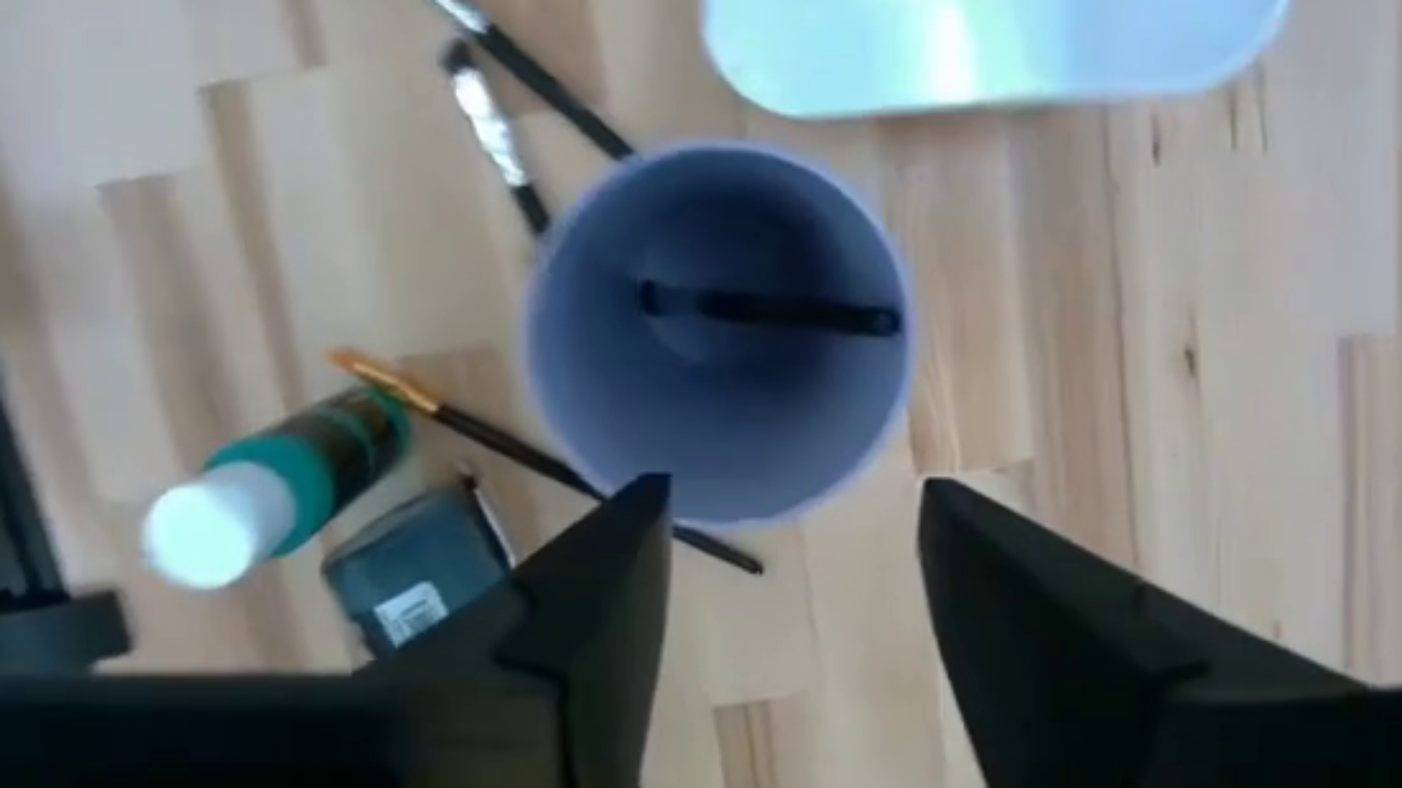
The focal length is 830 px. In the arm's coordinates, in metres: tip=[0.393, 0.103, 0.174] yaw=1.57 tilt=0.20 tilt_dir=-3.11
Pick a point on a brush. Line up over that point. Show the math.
Brush: at (771, 309)
Where the gripper would land: (755, 347)
Gap right in the picture ≈ 0.004 m
Gap up in the picture ≈ 0.012 m
Picture right, in the arm's axes = (cos(yaw), sin(yaw)) = (cos(1.57), sin(1.57)) = (0.001, 1.000)
Picture up, in the arm's axes = (-sin(yaw), cos(yaw)) = (-1.000, 0.001)
Move = gap right × picture right + gap up × picture up = 0.004 × (0.001, 1.000) + 0.012 × (-1.000, 0.001) = (-0.012, 0.004) m
Goal = tip + move = (0.393, 0.103) + (-0.012, 0.004) = (0.381, 0.107) m
Distance to move = √((-0.012)² + 0.004²) = 0.013 m
Lined up already (within 0.02 m)? 0.013 < 0.02, so yes
